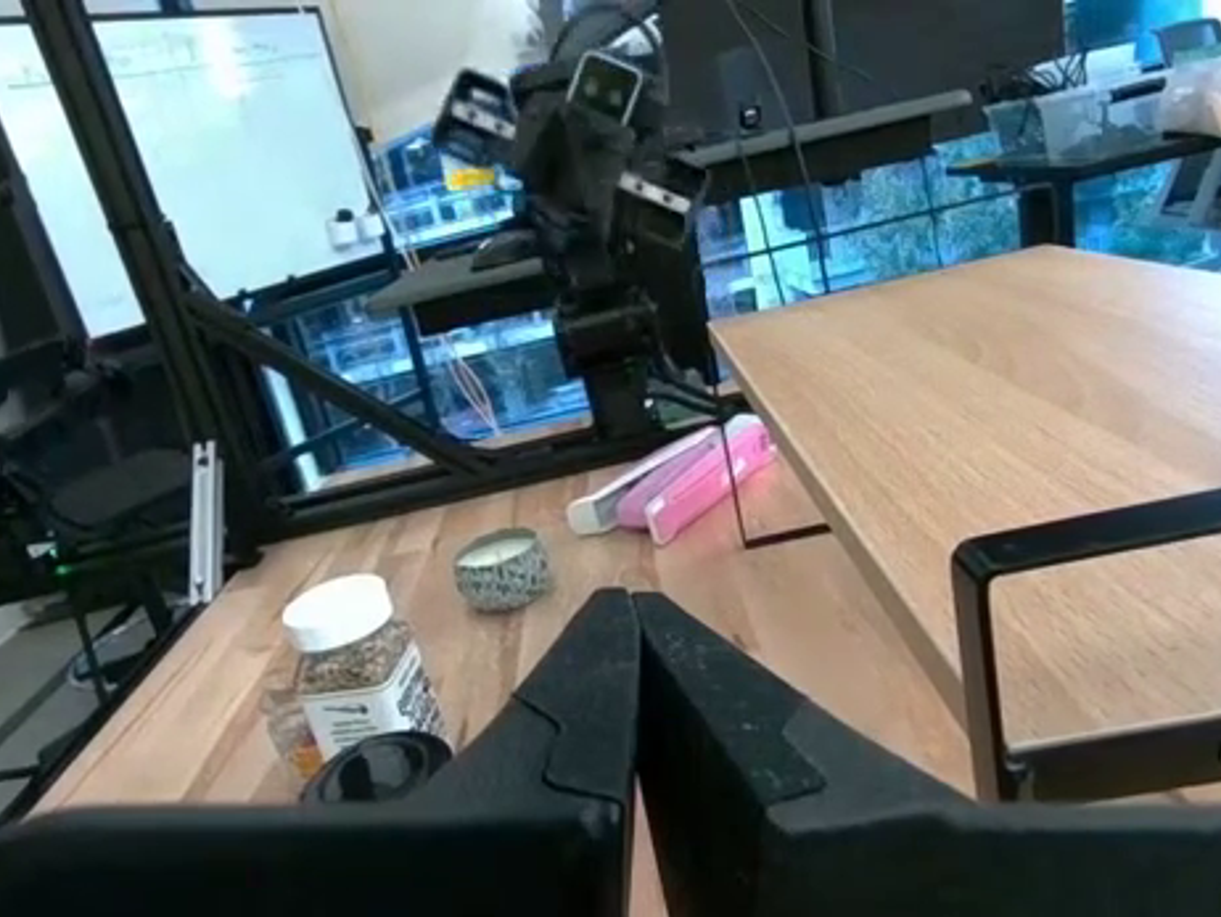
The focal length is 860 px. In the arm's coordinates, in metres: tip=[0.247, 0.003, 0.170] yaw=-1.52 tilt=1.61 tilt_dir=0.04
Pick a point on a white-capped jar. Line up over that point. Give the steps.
White-capped jar: at (363, 685)
Spot straight below the gripper: below the image
Offset right in the image ≈ -0.116 m
Offset up in the image ≈ 0.207 m
Image right, in the arm's axes = (cos(yaw), sin(yaw)) = (cos(-1.52), sin(-1.52)) = (0.051, -0.999)
Image up, in the arm's axes = (-sin(yaw), cos(yaw)) = (0.999, 0.051)
Move = offset right · image right + offset up · image up = -0.116 · (0.051, -0.999) + 0.207 · (0.999, 0.051) = (0.201, 0.126) m
Target = tip + move = (0.247, 0.003) + (0.201, 0.126) = (0.448, 0.129) m
Length of the move = √(0.201² + 0.126²) = 0.237 m
Lined up to begin with (within 0.02 m)? 0.237 ≥ 0.02, so no
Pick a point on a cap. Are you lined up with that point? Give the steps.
Cap: at (339, 609)
Spot straight below the gripper: below the image
Offset right in the image ≈ -0.120 m
Offset up in the image ≈ 0.220 m
Image right, in the arm's axes = (cos(yaw), sin(yaw)) = (cos(-1.52), sin(-1.52)) = (0.051, -0.999)
Image up, in the arm's axes = (-sin(yaw), cos(yaw)) = (0.999, 0.051)
Move = offset right · image right + offset up · image up = -0.120 · (0.051, -0.999) + 0.220 · (0.999, 0.051) = (0.214, 0.131) m
Target = tip + move = (0.247, 0.003) + (0.214, 0.131) = (0.461, 0.134) m
Length of the move = √(0.214² + 0.131²) = 0.251 m
Lined up (within 0.02 m)? 0.251 ≥ 0.02, so no
